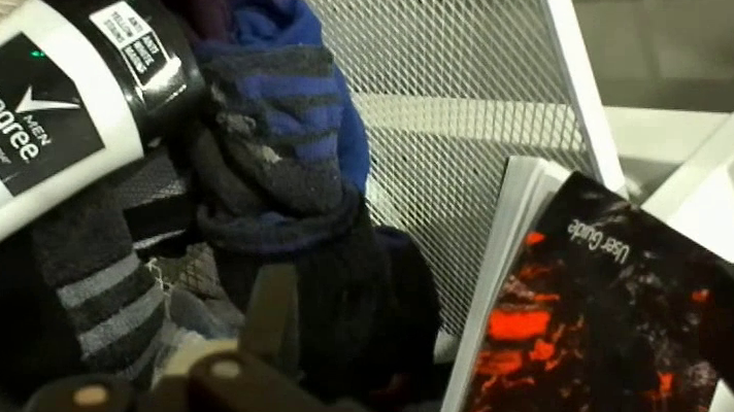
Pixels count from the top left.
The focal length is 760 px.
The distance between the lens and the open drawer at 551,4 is 280 mm.
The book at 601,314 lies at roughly 247 mm from the camera.
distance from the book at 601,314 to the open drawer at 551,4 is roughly 115 mm
